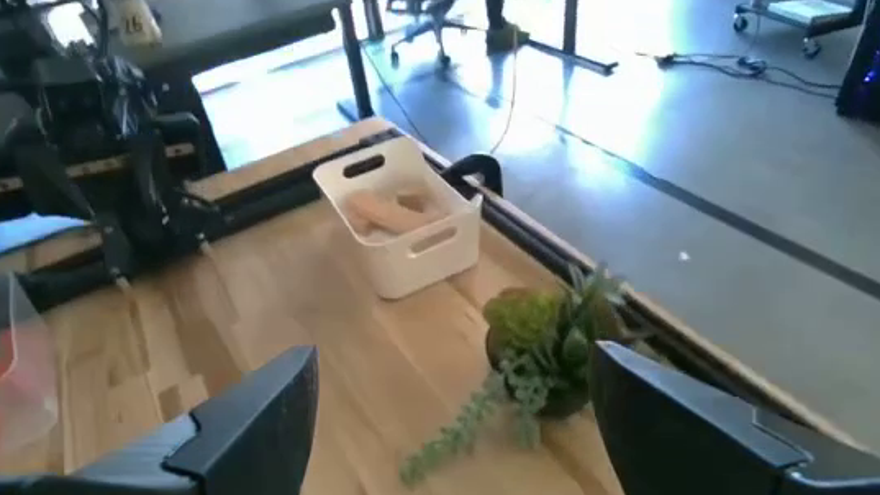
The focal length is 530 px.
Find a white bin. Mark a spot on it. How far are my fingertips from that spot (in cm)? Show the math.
Where the fingertips would meet: pixel (460, 362), depth ~ 10.9 cm
White bin: pixel (415, 258), depth ~ 54.2 cm
Forward = object depth - fingertip depth = 54.2 - 10.9 = 43.3 cm
Right of the fingertips ~ -0.4 cm
Down from the fingertips ~ -3.3 cm
Distance = sqrt(forward**2 + right**2 + down**2) = sqrt(43.3**2 + (-0.4)**2 + (-3.3)**2) = 43.4 cm
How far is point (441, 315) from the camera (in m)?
0.548
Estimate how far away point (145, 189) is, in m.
0.455
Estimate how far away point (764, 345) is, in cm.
151.9
